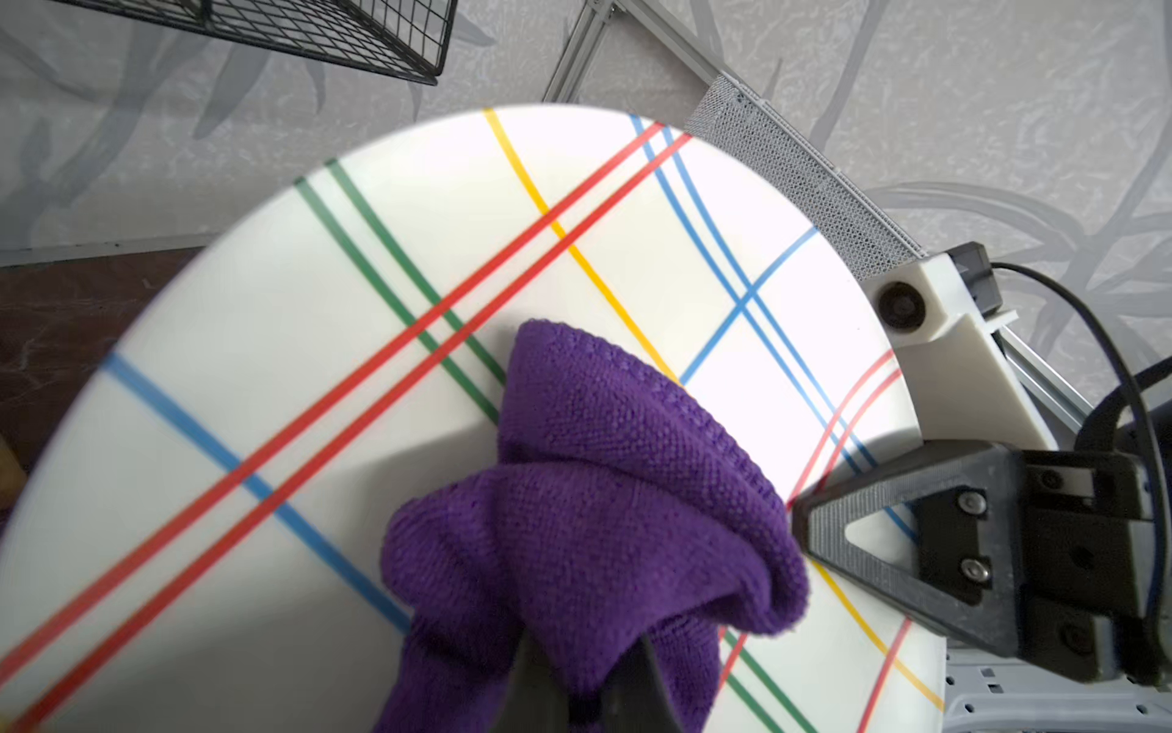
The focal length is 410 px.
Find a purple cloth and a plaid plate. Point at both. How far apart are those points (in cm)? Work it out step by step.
Purple cloth: at (602, 476), depth ~ 7.9 cm
Plaid plate: at (379, 305), depth ~ 8.7 cm
Gap across the image ~ 5.7 cm
Depth gap = 8.7 - 7.9 = 0.8 cm
Straight-line distance = sqrt(gap across the image**2 + depth gap**2) = sqrt(5.7**2 + 0.8**2) = 5.8 cm
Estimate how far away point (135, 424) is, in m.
0.065
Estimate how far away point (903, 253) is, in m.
0.498
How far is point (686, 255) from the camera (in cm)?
12.7
